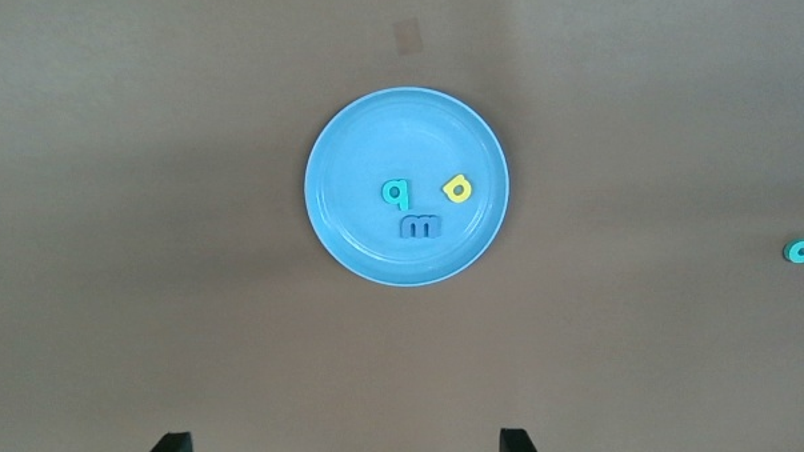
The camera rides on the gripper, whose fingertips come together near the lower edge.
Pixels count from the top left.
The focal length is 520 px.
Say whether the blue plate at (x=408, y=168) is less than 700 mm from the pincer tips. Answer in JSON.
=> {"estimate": true}
